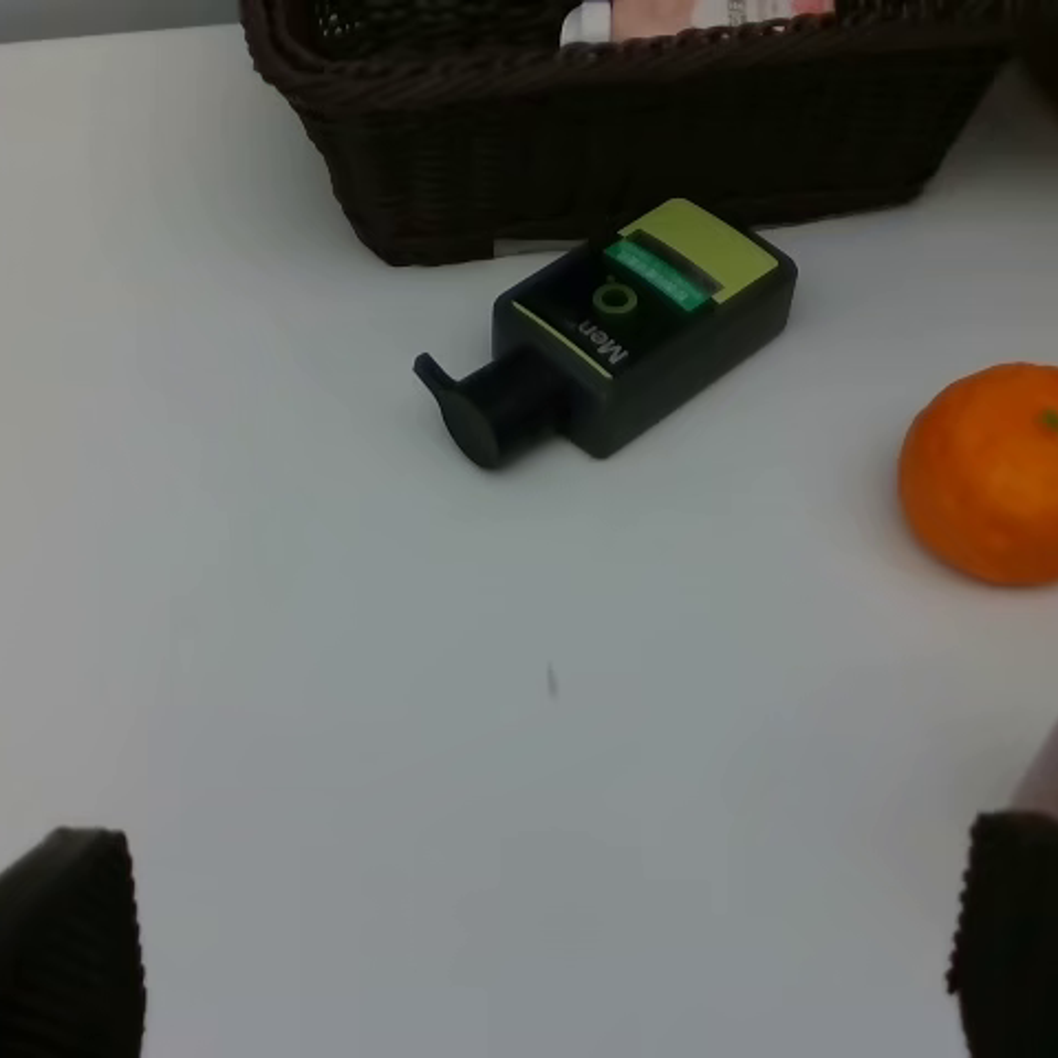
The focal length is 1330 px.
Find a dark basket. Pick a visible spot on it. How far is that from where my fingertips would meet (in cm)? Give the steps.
Where the fingertips would meet: at (548, 861), depth ≈ 12.4 cm
Dark basket: at (468, 133), depth ≈ 47.3 cm
Forward = object depth - fingertip depth = 47.3 - 12.4 = 34.9 cm
Right of the fingertips ≈ -1.9 cm
Down from the fingertips ≈ -17.2 cm
Distance = √(forward² + right² + down²) = √(34.9² + (-1.9)² + (-17.2)²) = 39.0 cm
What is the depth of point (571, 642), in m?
0.425
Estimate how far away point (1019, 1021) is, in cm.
11.1
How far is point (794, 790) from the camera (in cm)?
39.2
